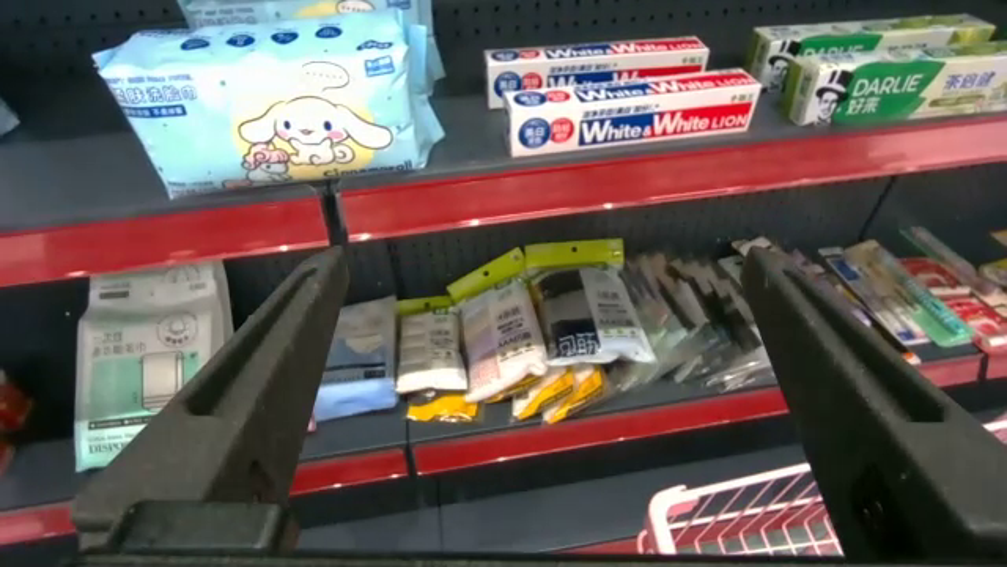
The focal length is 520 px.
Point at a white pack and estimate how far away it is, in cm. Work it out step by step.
Pixel: (586, 63)
Edge pixels: (486, 79), (706, 64)
Size in the image = √((706 - 486)² + (79 - 64)²) = 221 px
True size ≈ 20.5 cm
Depth = focal length · true size / size in the image = 520 · 20.5 / 221 = 48.2 cm
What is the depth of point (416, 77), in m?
0.39
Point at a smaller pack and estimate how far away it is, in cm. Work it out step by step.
Pixel: (595, 336)
Edge pixels: (539, 316), (628, 294)
Size in the image = √((628 - 539)² + (316 - 294)²) = 92 px
True size ≈ 13.0 cm
Depth = focal length · true size / size in the image = 520 · 13.0 / 92 = 73.5 cm
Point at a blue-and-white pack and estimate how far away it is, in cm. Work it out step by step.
Pixel: (280, 101)
Edge pixels: (128, 117), (429, 83)
Size in the image = √((429 - 128)² + (117 - 83)²) = 303 px
True size ≈ 20.5 cm
Depth = focal length · true size / size in the image = 520 · 20.5 / 303 = 35.2 cm
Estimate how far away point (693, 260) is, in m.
0.86
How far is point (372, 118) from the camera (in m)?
0.37
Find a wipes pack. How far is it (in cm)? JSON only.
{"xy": [154, 328], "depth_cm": 69.8}
